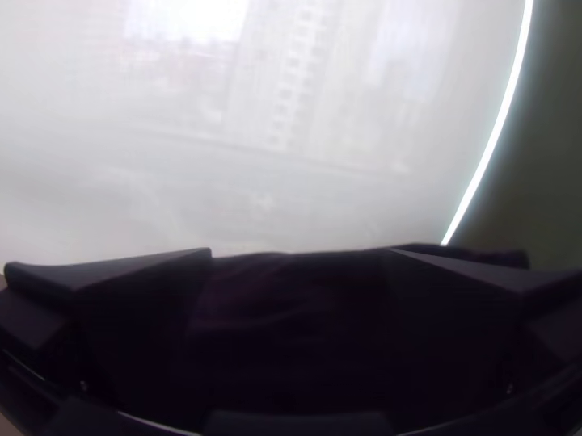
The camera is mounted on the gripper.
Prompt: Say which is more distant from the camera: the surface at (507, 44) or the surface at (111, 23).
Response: The surface at (507, 44).

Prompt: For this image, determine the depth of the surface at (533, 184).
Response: About 36.4 centimeters.

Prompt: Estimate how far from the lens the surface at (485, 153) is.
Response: About 45.0 centimeters.

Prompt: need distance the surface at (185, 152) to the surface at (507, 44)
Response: About 61.7 centimeters.

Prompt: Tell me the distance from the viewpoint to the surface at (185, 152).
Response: About 39.3 centimeters.

